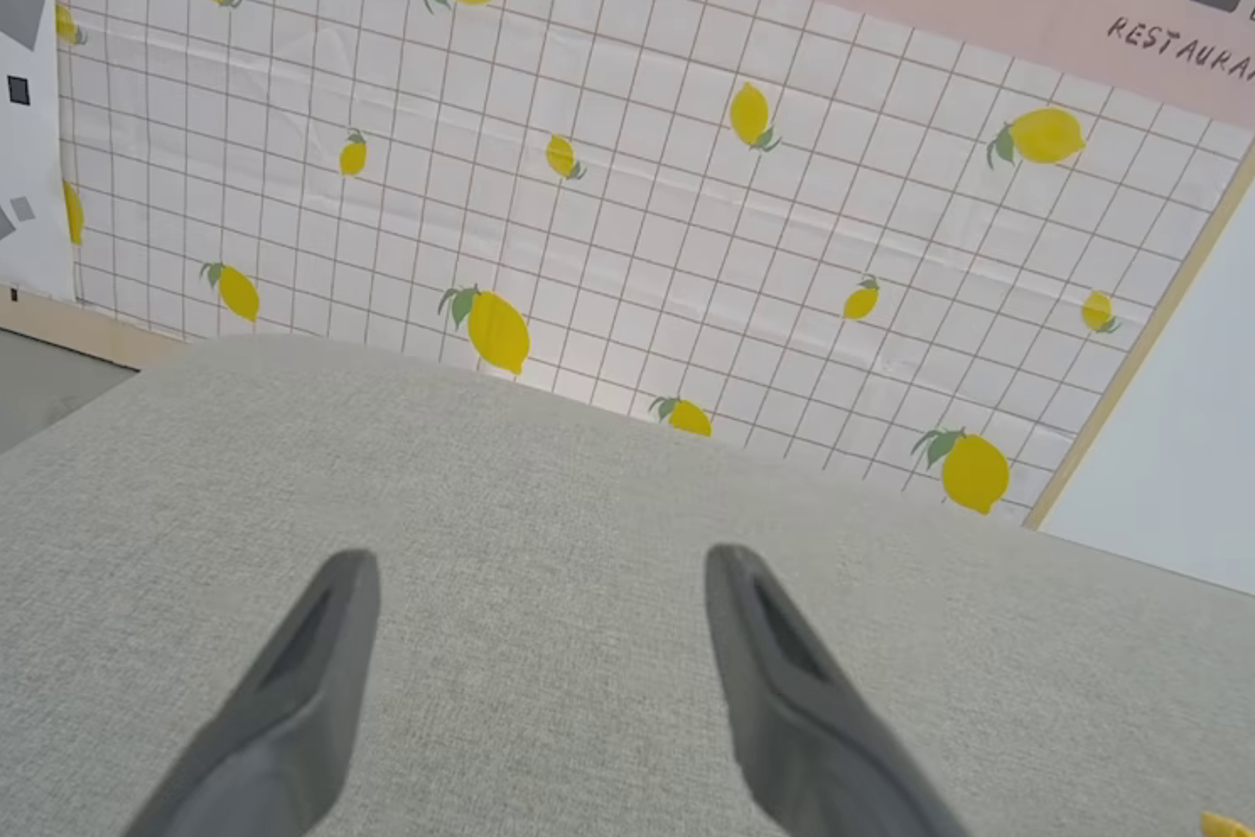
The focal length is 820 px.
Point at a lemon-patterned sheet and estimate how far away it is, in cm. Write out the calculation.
Location: (552, 162)
Opposite edges: (65, 67), (1153, 310)
Apparent size = √((1153 - 65)² + (310 - 67)²) = 1115 px
Physical size ≈ 124.2 cm
Distance from the camera = focal length · physical size / apparent size = 820 · 124.2 / 1115 = 91.3 cm
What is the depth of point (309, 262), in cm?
100.8
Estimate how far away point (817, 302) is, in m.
0.909
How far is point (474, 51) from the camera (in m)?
0.854
